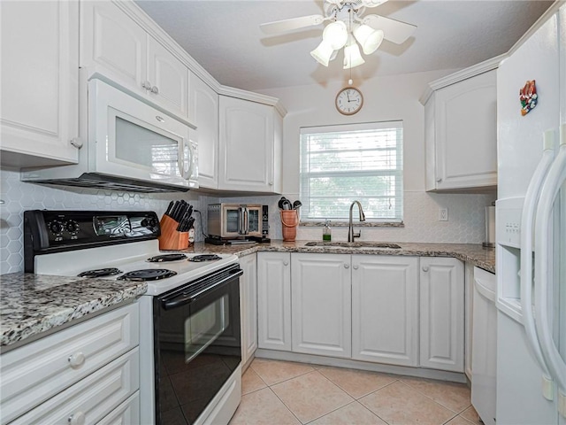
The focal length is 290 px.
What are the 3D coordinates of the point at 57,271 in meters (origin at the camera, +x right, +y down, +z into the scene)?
(-0.99, 0.26, 1.27)

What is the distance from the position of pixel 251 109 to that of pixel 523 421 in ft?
8.06

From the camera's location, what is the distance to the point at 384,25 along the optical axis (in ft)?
4.85

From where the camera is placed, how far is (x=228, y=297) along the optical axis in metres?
1.60

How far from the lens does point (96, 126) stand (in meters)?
1.16

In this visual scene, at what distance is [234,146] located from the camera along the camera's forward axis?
7.99 feet

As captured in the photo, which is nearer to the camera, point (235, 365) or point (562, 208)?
point (562, 208)

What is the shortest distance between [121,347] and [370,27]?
1756 mm

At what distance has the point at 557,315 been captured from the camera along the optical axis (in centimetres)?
87

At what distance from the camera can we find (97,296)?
875 millimetres

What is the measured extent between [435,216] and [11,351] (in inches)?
107

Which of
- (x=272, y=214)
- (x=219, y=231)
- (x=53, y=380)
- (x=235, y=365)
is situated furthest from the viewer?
(x=272, y=214)

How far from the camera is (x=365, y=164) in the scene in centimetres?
274

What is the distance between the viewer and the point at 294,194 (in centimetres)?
287

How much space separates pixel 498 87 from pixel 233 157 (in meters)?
1.79

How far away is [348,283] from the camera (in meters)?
2.11

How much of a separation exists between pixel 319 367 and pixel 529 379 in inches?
57.0

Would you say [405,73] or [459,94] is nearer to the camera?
[459,94]

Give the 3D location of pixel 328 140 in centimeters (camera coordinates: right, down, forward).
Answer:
(44, -70, 283)

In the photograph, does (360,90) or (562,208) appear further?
(360,90)

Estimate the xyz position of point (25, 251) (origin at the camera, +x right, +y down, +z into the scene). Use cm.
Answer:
(-108, 17, 122)

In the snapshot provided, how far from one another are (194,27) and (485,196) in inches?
102

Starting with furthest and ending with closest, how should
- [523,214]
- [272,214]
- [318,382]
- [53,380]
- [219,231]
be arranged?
[272,214] > [219,231] > [318,382] > [523,214] > [53,380]
